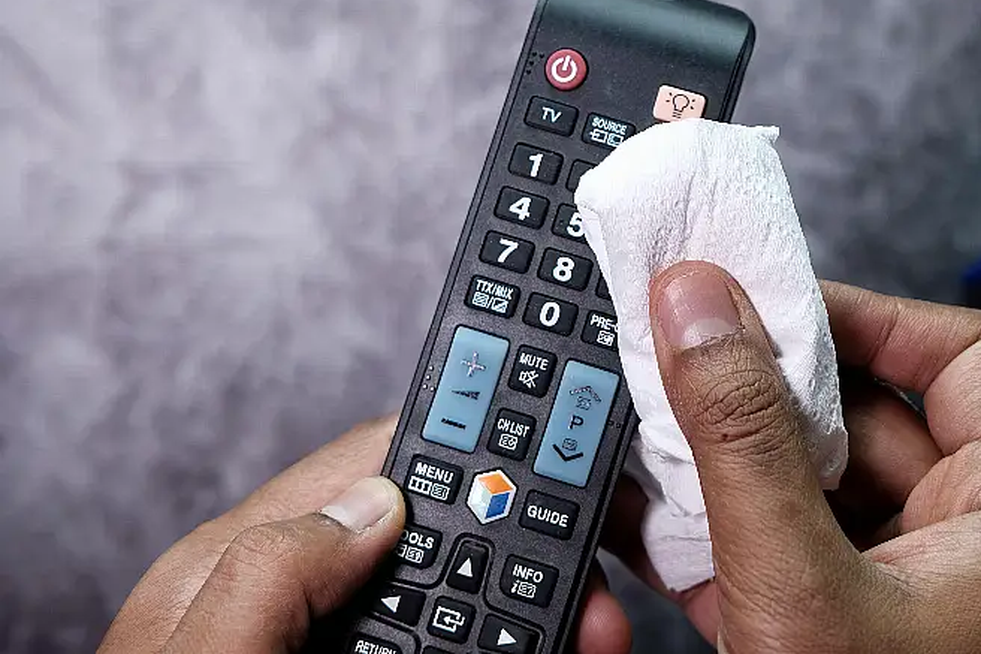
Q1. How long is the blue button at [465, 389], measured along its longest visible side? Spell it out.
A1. three centimetres

